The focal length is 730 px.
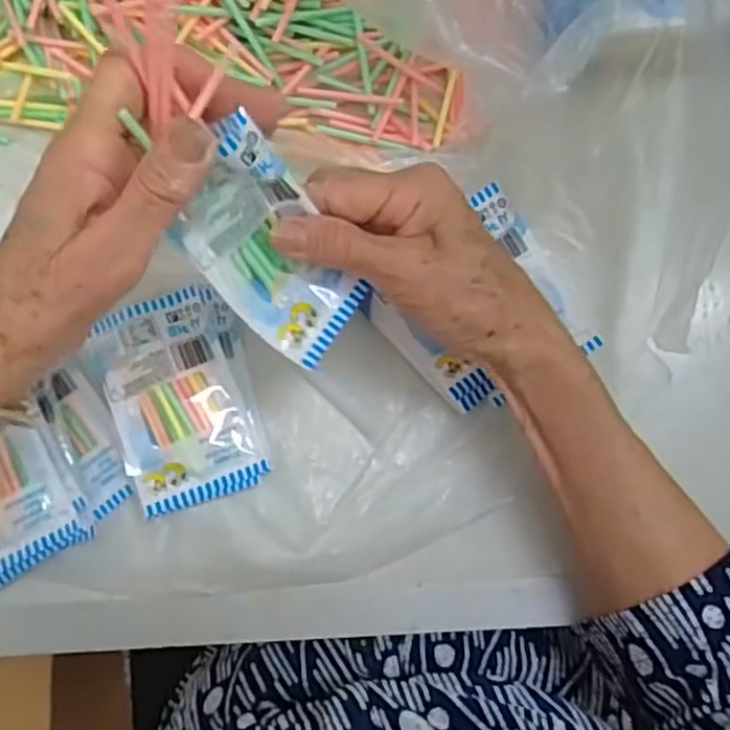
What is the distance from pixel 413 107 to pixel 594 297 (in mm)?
142

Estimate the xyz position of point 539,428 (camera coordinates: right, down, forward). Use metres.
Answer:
(0.078, 0.028, 0.327)

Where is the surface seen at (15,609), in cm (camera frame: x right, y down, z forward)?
(-18.5, 12.9, 38.7)

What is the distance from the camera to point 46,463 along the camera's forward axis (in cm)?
36.6

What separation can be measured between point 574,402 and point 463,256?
0.079m

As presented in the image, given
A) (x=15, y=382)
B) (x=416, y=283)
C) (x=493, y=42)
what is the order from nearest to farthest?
(x=15, y=382)
(x=416, y=283)
(x=493, y=42)

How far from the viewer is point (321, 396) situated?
0.393 m

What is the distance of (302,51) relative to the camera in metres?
0.401

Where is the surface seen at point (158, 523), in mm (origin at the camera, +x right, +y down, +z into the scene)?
(-109, 83, 386)

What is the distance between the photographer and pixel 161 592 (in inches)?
15.01

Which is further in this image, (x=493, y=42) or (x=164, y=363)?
(x=164, y=363)

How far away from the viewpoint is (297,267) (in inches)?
12.78

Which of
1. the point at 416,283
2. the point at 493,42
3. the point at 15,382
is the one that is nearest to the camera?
the point at 15,382

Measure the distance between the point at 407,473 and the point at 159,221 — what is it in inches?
7.59

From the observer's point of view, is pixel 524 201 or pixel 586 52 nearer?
pixel 586 52

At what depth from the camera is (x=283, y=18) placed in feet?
1.298

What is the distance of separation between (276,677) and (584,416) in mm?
221

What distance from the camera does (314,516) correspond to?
385mm

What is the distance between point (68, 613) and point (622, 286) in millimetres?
339

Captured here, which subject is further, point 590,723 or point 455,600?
point 455,600

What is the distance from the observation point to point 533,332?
0.996 feet

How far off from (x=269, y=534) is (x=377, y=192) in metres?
0.187

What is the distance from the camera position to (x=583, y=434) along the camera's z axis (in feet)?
1.037
